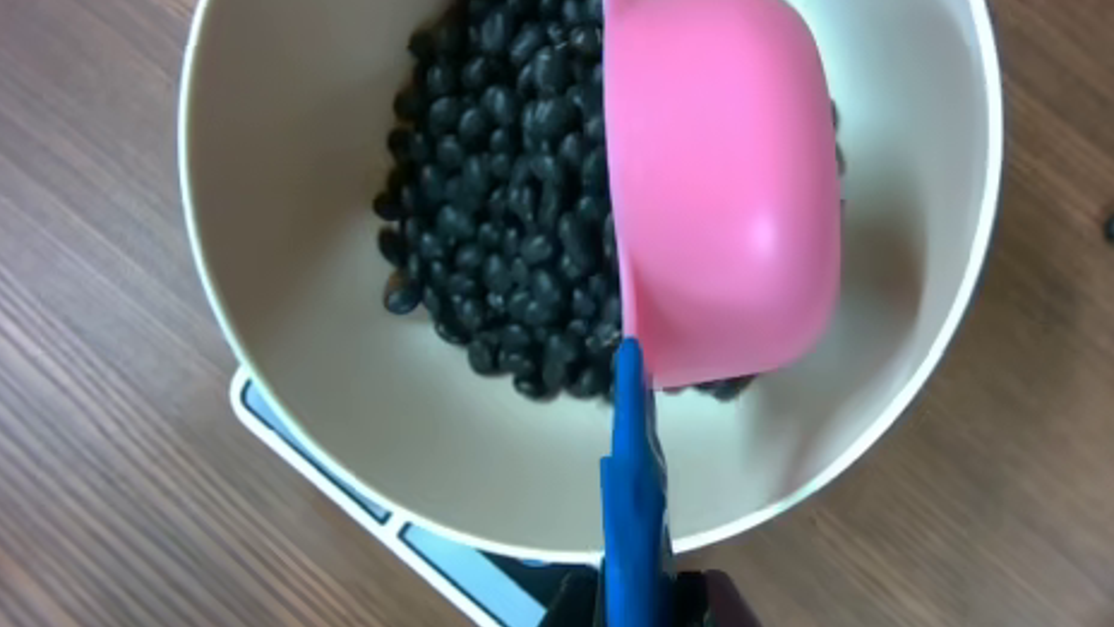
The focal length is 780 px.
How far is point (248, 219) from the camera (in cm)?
17.9
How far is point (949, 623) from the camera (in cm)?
25.3
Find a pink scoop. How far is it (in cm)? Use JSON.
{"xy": [719, 128], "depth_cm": 12.6}
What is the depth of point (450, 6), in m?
0.21
